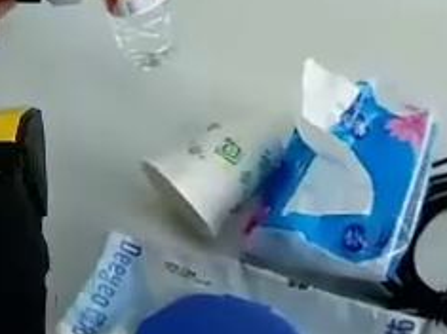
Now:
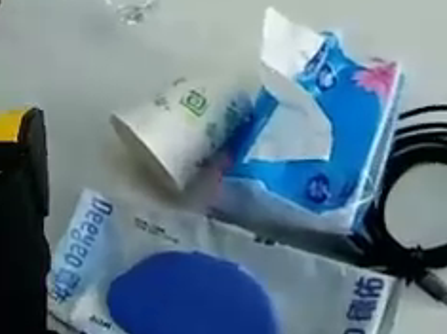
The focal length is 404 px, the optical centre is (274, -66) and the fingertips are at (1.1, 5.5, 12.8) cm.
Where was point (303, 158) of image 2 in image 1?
[344, 212]
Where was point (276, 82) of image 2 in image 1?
[314, 135]
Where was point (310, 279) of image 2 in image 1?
[343, 322]
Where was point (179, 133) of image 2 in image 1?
[214, 181]
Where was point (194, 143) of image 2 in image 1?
[228, 191]
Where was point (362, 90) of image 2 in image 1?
[396, 139]
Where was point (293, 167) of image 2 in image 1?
[332, 219]
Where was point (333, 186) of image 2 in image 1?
[369, 236]
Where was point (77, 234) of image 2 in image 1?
[104, 275]
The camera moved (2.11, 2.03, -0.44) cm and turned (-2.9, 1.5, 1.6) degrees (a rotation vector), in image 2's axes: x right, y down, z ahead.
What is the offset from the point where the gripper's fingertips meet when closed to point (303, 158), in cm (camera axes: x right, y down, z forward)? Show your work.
Match in image 1: (344, 212)
Lens distortion: too large to triangulate
Estimated depth ≈ 18.6 cm
Right of the camera ≈ 1.5 cm
Down from the camera ≈ 11.6 cm
Offset = (right, down, depth) - fingertips = (1.5, 11.6, 18.6) - (1.1, 5.5, 12.8) = (0.4, 6.1, 5.8) cm
Would closing now pinch that exact spot? no
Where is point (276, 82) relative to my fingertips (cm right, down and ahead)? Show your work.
Match in image 1: (314, 135)
Lens distortion: too large to triangulate
Estimated depth ≈ 23.2 cm
Right of the camera ≈ 0.2 cm
Down from the camera ≈ 8.9 cm
Offset = (right, down, depth) - fingertips = (0.2, 8.9, 23.2) - (1.1, 5.5, 12.8) = (-0.9, 3.4, 10.4) cm
Would closing now pinch that exact spot? no
